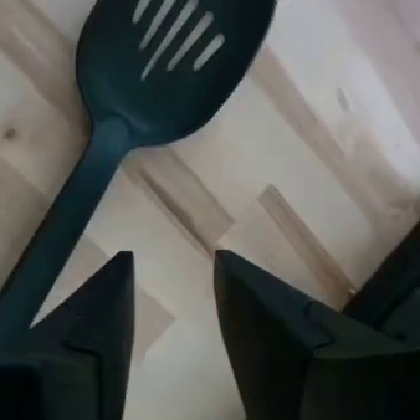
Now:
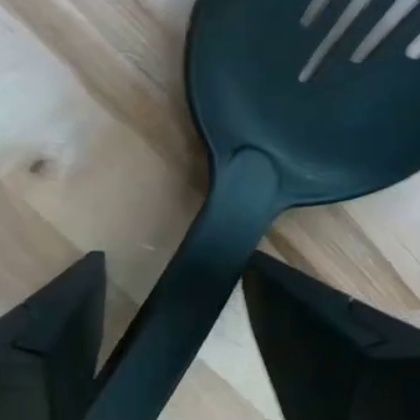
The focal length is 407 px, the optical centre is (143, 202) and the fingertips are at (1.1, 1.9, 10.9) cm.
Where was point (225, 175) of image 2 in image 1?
[99, 130]
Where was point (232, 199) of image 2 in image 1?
[104, 143]
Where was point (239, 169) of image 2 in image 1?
[107, 126]
